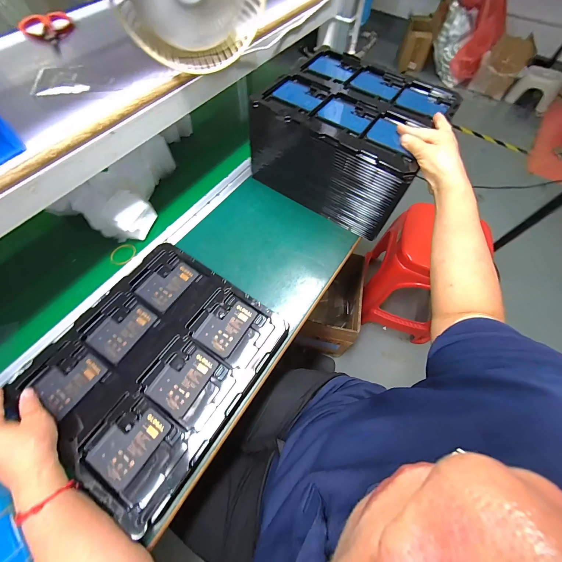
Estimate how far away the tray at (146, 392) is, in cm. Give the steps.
Opposite edges: (244, 292), (66, 472)
True span parallel to the image plane ≈ 38.9 cm
Span in the image = √((244 - 66)² + (472 - 292)²) = 253 px
Focal length ≈ 260 px
Depth = focal length · true span / span in the image = 260 · 38.9 / 253 = 40.0 cm
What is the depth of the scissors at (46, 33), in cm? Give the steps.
Opposite edges: (17, 25), (60, 48)
True span parallel to the image plane ≈ 8.1 cm
Span in the image = √((60 - 17)² + (48 - 25)²) = 49 px
Depth = focal length · true span / span in the image = 260 · 8.1 / 49 = 43.0 cm
